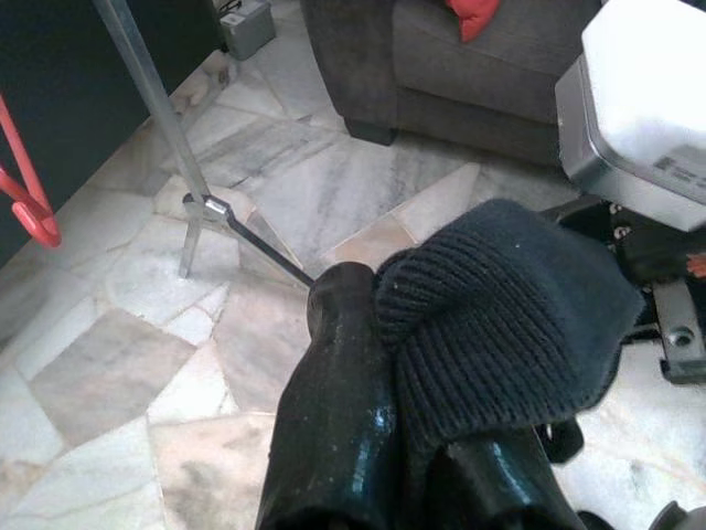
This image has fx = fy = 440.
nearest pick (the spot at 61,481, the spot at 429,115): The spot at 61,481.
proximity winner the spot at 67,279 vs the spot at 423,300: The spot at 423,300.
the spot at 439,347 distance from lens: 2.5 inches.
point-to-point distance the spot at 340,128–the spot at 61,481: 38.5 inches.
